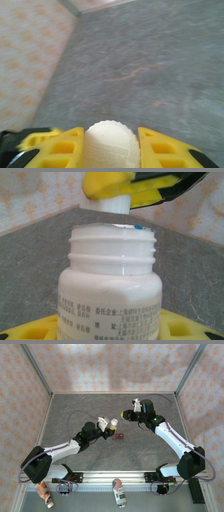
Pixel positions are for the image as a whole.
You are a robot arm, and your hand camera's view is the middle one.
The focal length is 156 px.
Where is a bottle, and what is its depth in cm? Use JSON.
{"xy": [110, 280], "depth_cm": 5.4}
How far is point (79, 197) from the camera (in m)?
0.751
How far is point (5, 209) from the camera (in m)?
0.499
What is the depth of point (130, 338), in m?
0.053
